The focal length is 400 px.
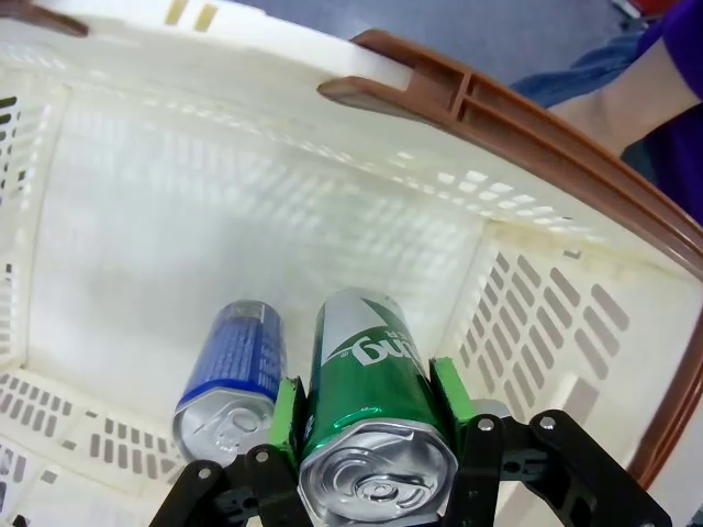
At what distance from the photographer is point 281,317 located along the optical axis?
28.3cm

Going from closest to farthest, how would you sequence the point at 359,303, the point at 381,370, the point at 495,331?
1. the point at 381,370
2. the point at 359,303
3. the point at 495,331

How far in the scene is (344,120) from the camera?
0.381 feet

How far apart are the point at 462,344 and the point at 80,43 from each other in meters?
0.283

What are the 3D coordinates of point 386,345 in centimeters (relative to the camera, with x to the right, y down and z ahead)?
(1.3, 2.8, 14.7)

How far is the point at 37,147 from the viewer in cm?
22.2

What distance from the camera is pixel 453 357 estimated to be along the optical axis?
28.8 centimetres

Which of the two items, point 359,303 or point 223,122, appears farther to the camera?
point 223,122

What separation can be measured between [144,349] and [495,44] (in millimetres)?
1205

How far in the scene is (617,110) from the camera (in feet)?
0.907

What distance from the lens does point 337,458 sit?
0.102 m

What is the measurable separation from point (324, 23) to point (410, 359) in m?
1.065

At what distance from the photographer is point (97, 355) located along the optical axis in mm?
269

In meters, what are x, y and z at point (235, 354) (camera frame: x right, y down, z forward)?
(-0.057, 0.041, 0.186)

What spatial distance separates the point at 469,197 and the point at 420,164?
2.64 inches

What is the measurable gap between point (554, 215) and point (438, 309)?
160mm

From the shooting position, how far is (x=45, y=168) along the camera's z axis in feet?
0.763

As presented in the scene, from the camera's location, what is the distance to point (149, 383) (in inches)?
10.98

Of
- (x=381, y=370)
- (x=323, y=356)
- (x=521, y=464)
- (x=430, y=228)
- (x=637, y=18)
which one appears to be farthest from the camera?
(x=637, y=18)

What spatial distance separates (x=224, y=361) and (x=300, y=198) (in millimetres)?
132

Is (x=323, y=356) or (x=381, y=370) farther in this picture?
(x=323, y=356)

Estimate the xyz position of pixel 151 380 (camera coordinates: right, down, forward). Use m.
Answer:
(-0.158, 0.087, 0.279)

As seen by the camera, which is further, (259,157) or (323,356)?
(259,157)
